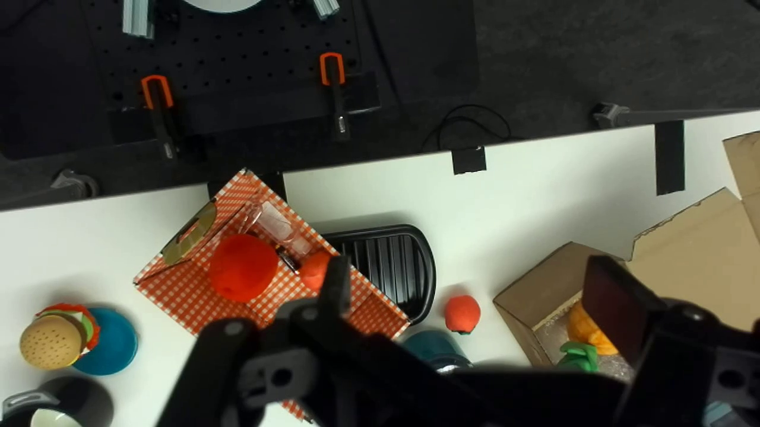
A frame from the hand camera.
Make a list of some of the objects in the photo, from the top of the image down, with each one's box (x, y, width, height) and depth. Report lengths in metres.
orange black clamp: [319, 52, 31, 89]; 0.546 m
orange black clamp: [141, 75, 40, 85]; 0.522 m
cardboard box: [494, 133, 266, 232]; 0.555 m
red checkered box: [134, 170, 274, 169]; 0.522 m
red ball: [208, 234, 71, 68]; 0.500 m
red ball: [444, 295, 37, 39]; 0.628 m
toy hamburger: [20, 304, 80, 66]; 0.541 m
blue plate: [73, 308, 65, 67]; 0.613 m
black pot: [0, 377, 113, 50]; 0.591 m

